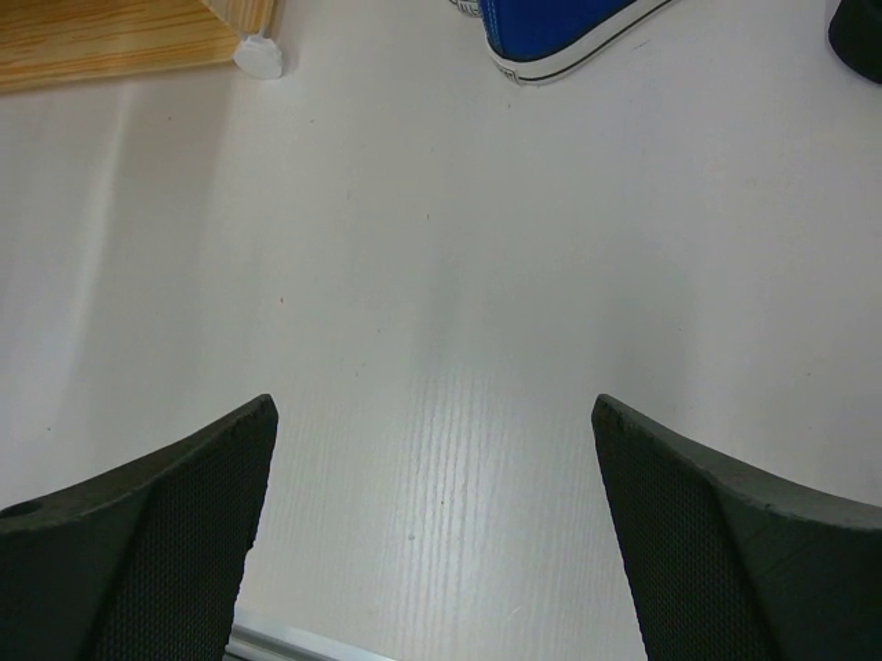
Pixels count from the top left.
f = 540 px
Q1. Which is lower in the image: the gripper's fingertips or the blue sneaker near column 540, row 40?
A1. the gripper's fingertips

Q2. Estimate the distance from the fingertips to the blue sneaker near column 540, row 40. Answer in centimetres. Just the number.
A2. 25.6

